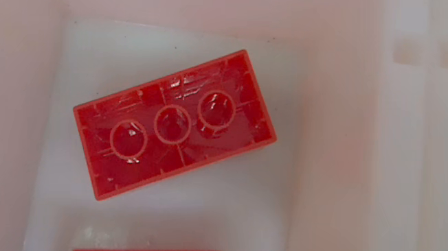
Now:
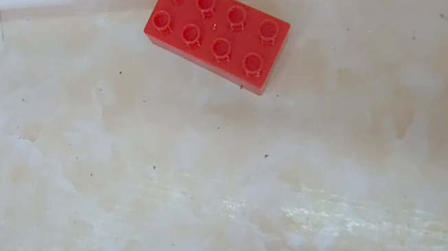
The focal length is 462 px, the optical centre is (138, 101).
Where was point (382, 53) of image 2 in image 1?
out of view
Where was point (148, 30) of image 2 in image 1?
out of view
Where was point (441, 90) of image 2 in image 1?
out of view
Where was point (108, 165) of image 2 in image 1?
out of view
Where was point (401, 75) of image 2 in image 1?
out of view
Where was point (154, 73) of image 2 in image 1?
out of view
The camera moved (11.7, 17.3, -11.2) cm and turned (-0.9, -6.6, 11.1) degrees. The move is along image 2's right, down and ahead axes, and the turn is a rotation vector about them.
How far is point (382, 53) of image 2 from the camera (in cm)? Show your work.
Match in image 1: out of view, so can't triangulate
Depth by eye ≈ 22.0 cm
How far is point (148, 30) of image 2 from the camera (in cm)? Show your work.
Match in image 1: out of view, so can't triangulate
Depth by eye ≈ 23.1 cm
